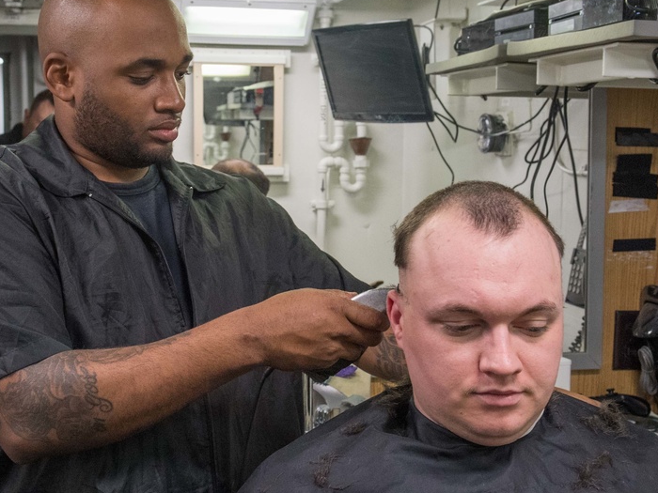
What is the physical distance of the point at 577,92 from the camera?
112 inches

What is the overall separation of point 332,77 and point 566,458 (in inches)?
67.5

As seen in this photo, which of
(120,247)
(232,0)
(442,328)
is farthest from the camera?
(232,0)

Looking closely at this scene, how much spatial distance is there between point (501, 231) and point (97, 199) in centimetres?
76

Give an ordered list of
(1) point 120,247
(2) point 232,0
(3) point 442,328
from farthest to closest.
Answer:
(2) point 232,0 > (1) point 120,247 > (3) point 442,328

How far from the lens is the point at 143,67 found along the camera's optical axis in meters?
1.57

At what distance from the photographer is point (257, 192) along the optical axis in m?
1.92

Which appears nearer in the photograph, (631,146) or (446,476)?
(446,476)

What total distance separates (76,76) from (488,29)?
1467 millimetres

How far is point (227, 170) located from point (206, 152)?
95 mm

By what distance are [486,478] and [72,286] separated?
0.80 m

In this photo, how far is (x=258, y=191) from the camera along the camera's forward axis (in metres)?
1.94

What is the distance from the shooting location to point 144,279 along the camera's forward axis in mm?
1555

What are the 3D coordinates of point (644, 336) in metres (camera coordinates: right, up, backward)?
(1.01, -0.29, -2.70)

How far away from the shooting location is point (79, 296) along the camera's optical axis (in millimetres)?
1490

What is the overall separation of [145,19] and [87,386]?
2.37ft

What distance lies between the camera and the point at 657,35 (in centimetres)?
201

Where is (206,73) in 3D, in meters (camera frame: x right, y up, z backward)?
(-0.42, 0.59, -2.78)

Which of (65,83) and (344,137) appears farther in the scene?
(344,137)

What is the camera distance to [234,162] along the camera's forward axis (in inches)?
110

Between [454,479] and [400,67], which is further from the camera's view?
[400,67]

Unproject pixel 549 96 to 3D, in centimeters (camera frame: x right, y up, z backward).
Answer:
(76, 52, -288)

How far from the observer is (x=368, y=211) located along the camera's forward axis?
2.86m
